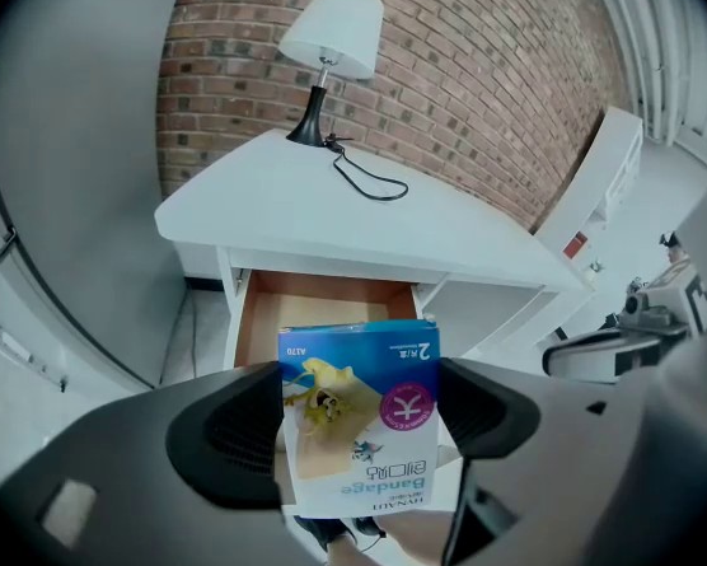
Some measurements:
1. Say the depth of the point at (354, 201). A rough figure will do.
Estimated at 20 cm.
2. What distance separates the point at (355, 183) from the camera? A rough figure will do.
Approximately 26 cm.
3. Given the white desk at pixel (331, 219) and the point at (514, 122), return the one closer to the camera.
It looks like the white desk at pixel (331, 219) is nearer.
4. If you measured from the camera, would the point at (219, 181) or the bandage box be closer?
That's the bandage box.
